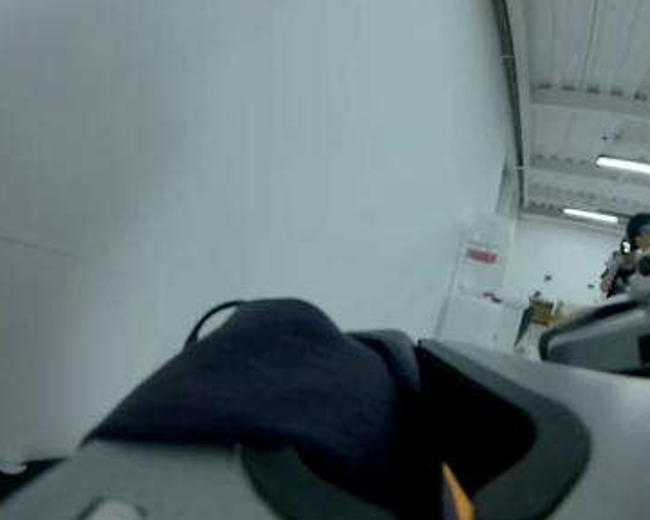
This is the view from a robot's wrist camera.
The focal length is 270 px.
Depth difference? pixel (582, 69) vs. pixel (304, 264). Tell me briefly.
Around 0.73 m, I think.

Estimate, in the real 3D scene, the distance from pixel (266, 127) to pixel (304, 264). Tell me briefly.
About 0.35 m, straight-line.

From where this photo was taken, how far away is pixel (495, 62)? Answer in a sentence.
The depth is 1.62 m.

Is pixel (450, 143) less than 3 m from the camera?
Yes.

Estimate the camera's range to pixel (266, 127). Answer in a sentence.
The depth is 0.51 m.

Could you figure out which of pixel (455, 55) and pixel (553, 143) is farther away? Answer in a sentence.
Pixel (553, 143) is the farther one.

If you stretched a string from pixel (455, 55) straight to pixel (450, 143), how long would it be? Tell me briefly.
Just about 0.48 m.

